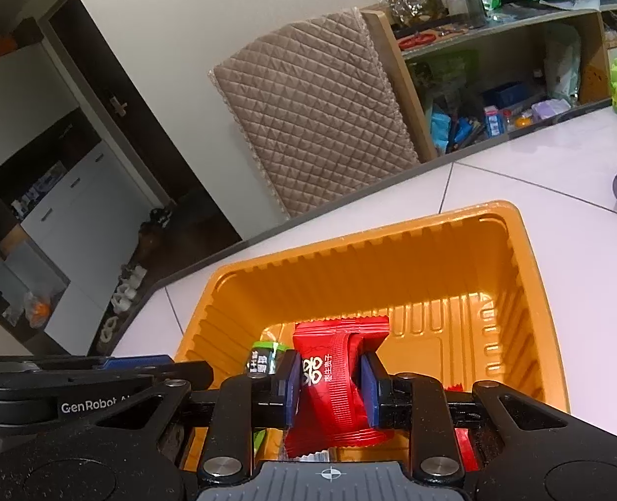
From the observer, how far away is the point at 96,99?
98.77 inches

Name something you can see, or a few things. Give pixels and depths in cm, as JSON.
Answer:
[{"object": "red packet", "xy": [336, 384], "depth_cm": 12.6}]

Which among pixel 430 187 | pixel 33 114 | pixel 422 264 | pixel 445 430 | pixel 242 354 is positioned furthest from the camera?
pixel 33 114

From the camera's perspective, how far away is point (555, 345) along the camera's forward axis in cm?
15.1

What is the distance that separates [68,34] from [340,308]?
3.278 meters

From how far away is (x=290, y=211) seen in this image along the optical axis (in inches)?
43.70

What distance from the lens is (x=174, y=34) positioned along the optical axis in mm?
993

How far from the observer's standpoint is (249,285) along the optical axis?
13.46 inches

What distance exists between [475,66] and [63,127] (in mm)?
2769

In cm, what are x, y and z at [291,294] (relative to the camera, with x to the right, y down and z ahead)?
(-1.6, 3.9, 33.2)

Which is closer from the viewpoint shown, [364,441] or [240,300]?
[364,441]

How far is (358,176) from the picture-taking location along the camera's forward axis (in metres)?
1.048

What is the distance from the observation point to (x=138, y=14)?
0.936m

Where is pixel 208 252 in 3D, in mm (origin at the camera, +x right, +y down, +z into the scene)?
(-625, 10, 2250)

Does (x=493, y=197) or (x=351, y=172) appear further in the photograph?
(x=351, y=172)

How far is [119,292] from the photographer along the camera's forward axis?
2.214 m

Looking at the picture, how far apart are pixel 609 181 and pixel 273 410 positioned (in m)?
0.384

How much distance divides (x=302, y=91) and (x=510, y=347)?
0.873m
